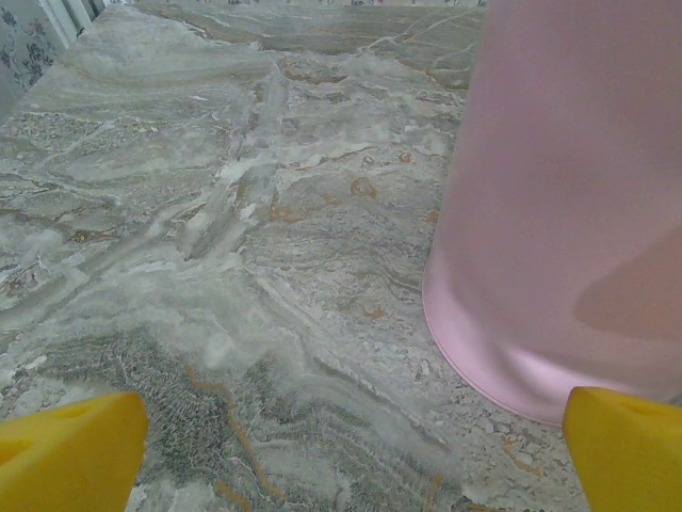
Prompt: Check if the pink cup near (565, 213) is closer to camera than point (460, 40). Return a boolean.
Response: true

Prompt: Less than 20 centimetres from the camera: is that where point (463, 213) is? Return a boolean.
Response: true

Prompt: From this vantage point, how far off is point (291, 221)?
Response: approximately 21.0 centimetres

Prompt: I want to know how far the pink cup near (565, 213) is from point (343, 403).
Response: approximately 10.4 centimetres

